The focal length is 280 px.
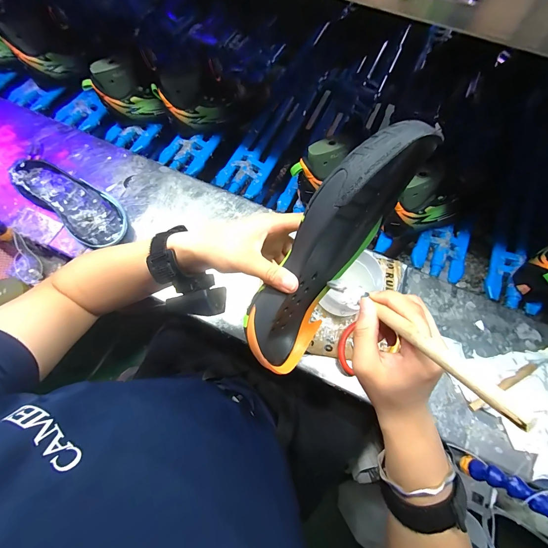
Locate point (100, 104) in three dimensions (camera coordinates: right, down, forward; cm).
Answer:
(-41.9, -40.9, 68.7)

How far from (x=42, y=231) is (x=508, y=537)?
1309mm

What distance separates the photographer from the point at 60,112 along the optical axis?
0.667m

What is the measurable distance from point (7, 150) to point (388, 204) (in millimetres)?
755

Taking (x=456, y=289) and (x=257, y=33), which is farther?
(x=257, y=33)

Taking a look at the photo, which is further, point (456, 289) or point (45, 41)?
point (45, 41)

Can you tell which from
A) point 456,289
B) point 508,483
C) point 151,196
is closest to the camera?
point 508,483

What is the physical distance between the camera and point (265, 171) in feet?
2.050

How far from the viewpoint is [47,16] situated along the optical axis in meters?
0.609

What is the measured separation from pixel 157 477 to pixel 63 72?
0.899 m

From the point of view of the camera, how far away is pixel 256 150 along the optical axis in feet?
2.089

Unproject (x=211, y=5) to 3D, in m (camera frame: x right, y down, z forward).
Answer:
(-0.177, -0.766, 0.812)

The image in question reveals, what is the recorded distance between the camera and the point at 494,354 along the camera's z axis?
0.448 m

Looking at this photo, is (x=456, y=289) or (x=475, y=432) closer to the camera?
(x=475, y=432)

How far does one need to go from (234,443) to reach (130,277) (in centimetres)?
20.0

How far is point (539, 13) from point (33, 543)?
29.55 inches

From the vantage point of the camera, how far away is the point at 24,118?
2.042ft

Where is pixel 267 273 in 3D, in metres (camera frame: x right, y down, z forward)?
(-0.005, -0.001, 0.247)

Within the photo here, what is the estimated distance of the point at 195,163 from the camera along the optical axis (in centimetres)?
63.5

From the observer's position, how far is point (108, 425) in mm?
206

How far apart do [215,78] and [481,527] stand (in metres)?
0.894

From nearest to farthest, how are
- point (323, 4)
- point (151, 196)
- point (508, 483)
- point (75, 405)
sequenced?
point (75, 405) < point (508, 483) < point (151, 196) < point (323, 4)

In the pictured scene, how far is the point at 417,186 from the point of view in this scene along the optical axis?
45.9 cm
